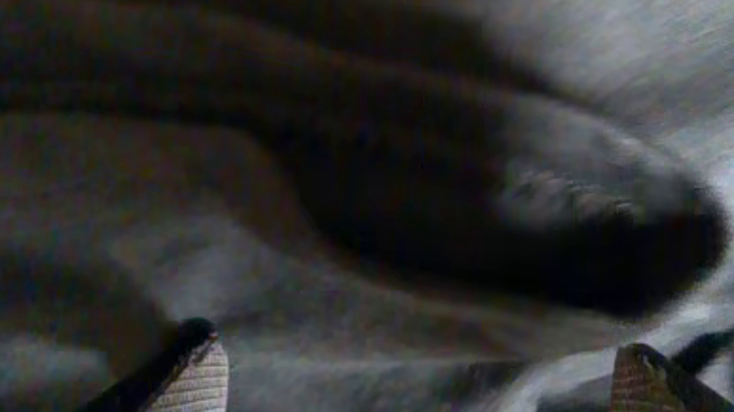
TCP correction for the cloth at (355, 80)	Left: 0.8 centimeters; up: 4.5 centimeters.
